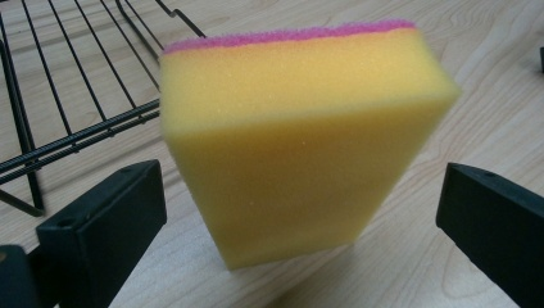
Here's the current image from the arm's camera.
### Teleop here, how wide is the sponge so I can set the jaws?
6.6 cm, roughly.

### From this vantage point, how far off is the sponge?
It's about 6.4 cm away.

